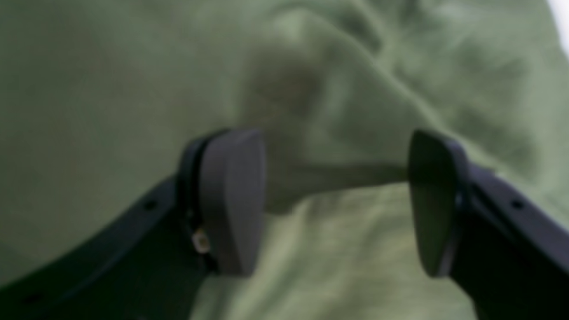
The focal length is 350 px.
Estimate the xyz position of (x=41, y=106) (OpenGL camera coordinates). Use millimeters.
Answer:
(-116, 26, -187)

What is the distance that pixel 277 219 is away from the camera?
17.4 centimetres

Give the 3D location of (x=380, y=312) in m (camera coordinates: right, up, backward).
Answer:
(0.050, -0.079, -0.172)

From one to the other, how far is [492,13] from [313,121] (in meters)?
0.113

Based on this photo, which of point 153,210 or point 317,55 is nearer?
point 153,210

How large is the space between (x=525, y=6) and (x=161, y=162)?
0.208 metres

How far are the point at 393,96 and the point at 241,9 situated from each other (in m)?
0.087

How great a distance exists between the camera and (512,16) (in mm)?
173

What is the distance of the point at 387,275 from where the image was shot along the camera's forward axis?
169 mm

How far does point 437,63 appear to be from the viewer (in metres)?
0.171

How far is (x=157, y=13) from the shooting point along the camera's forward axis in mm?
186

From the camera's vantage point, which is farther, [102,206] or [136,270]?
[102,206]

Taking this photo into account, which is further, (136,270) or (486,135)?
(486,135)

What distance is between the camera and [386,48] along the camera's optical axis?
175mm

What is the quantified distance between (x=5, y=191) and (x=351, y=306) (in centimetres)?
18.1

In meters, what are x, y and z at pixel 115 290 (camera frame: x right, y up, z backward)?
(-0.030, -0.023, -0.066)

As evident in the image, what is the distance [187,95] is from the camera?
0.598 ft

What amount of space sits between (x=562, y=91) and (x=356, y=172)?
121mm

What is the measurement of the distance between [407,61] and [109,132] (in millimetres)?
153

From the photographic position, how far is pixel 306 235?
0.559 ft

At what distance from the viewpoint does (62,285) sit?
0.197 feet
